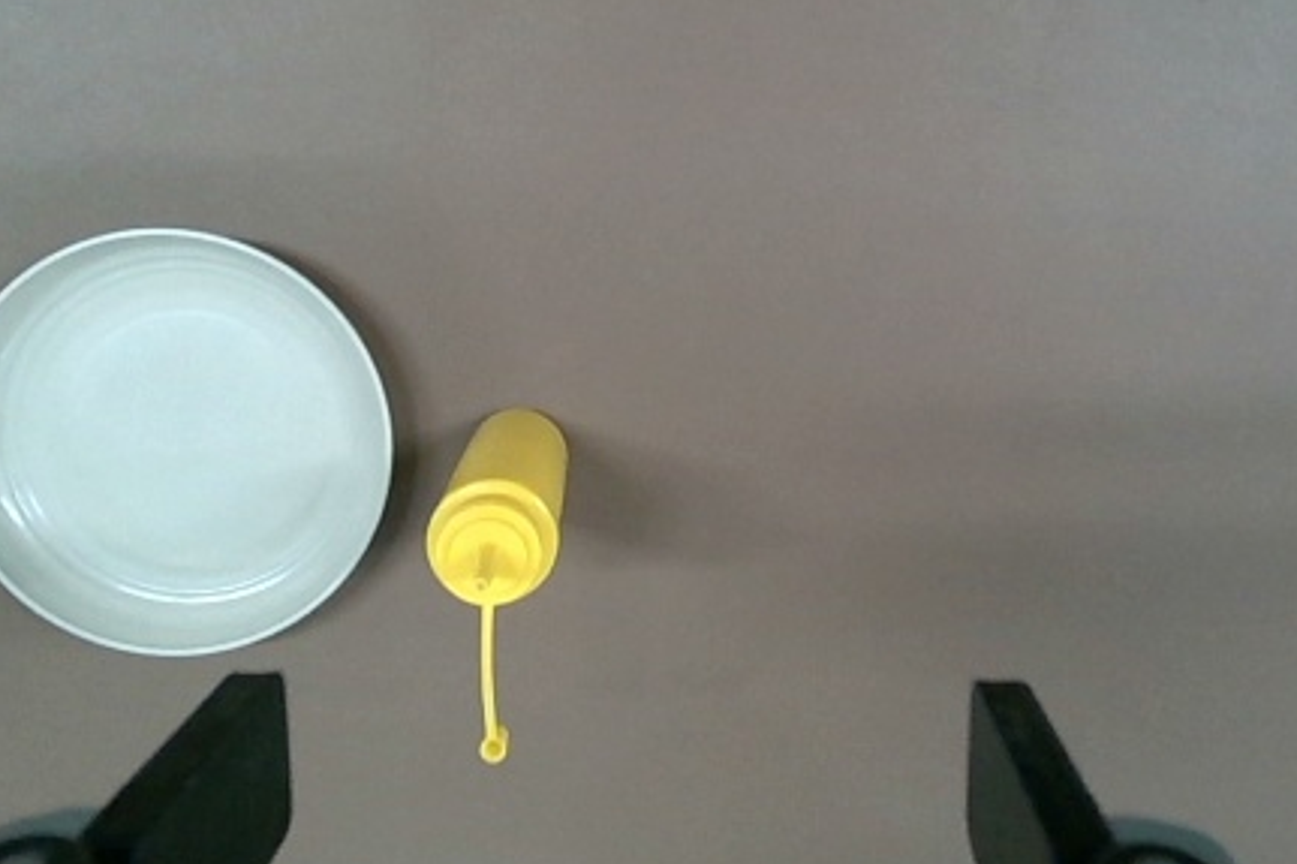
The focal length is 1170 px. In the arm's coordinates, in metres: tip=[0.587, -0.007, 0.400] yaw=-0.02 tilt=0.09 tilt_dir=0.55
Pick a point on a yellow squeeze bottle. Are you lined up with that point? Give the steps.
Yellow squeeze bottle: pixel (498, 519)
Going straight down, the gripper lands at: (624, 349)
Gap right in the picture ≈ -0.046 m
Gap up in the picture ≈ -0.041 m
Picture right, in the arm's axes = (cos(yaw), sin(yaw)) = (cos(-0.02), sin(-0.02)) = (1.000, -0.020)
Picture up, in the arm's axes = (-sin(yaw), cos(yaw)) = (0.020, 1.000)
Move = gap right * picture right + gap up * picture up = -0.046 * (1.000, -0.020) + (-0.041) * (0.020, 1.000) = (-0.047, -0.040) m
New position = tip + move = (0.587, -0.007) + (-0.047, -0.040) = (0.540, -0.047) m
Length of the move = sqrt((-0.047)^2 + (-0.040)^2) = 0.062 m
Lined up (within 0.02 m)? 0.062 >= 0.02, so no
